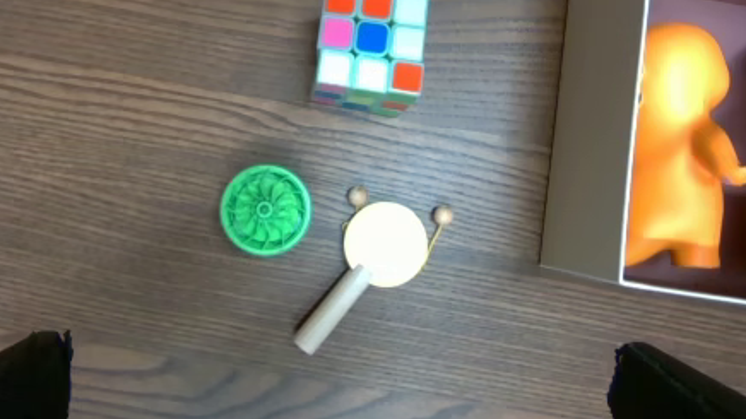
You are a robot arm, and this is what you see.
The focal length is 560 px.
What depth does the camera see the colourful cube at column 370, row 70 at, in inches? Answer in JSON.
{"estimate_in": 11.4}
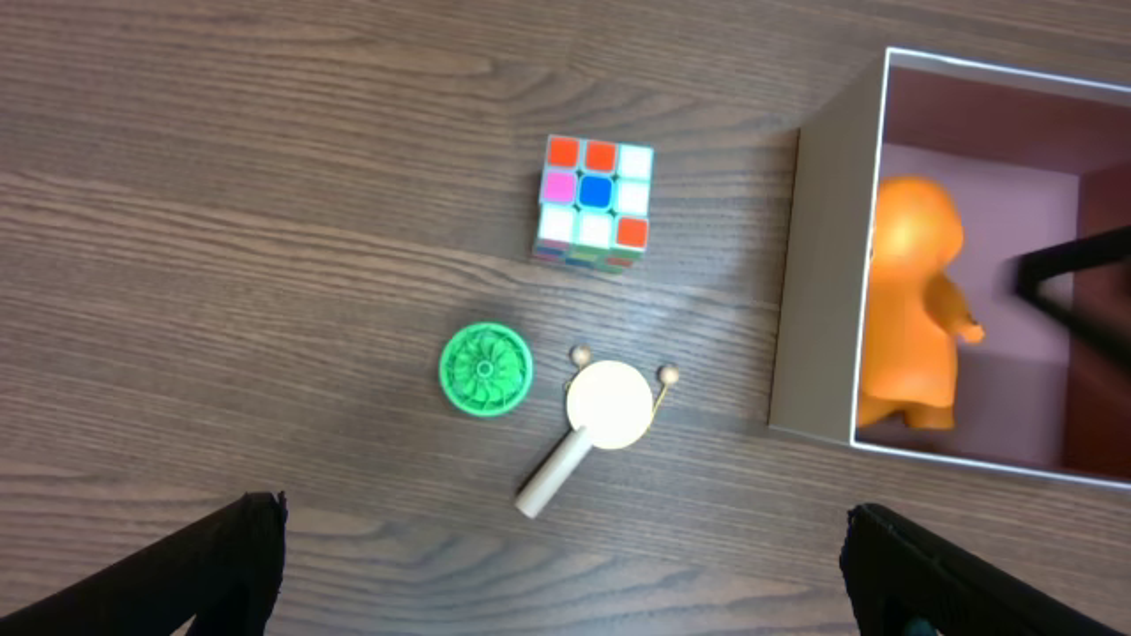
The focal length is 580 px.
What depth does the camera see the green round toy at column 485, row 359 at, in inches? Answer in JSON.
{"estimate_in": 12.4}
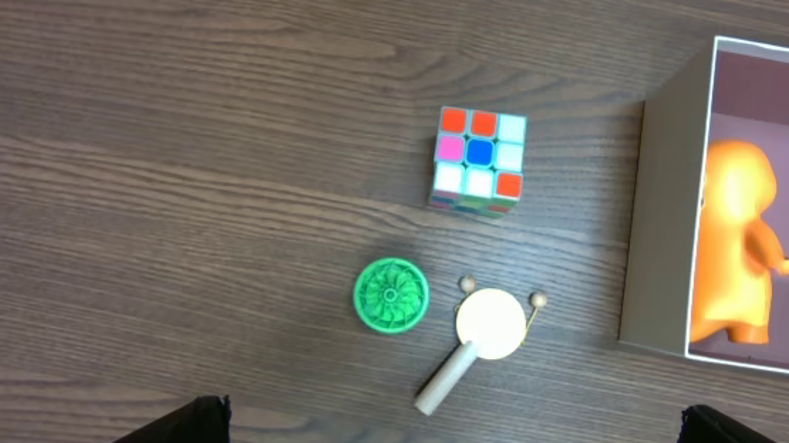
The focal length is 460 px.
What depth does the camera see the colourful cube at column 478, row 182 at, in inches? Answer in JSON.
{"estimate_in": 11.4}
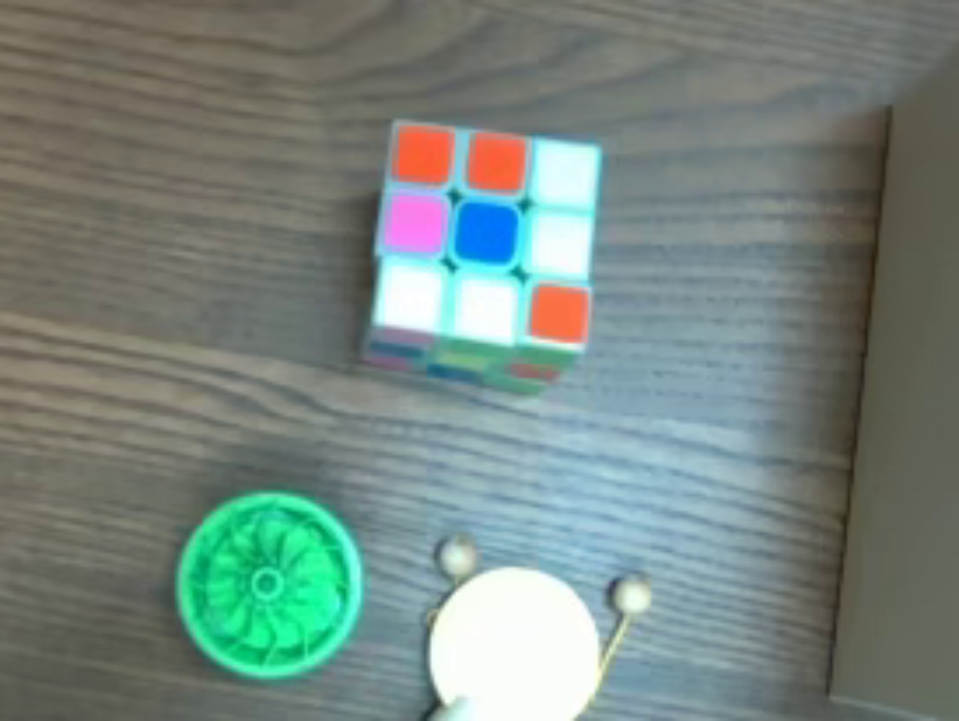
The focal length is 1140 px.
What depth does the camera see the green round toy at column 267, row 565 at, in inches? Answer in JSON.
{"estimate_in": 12.4}
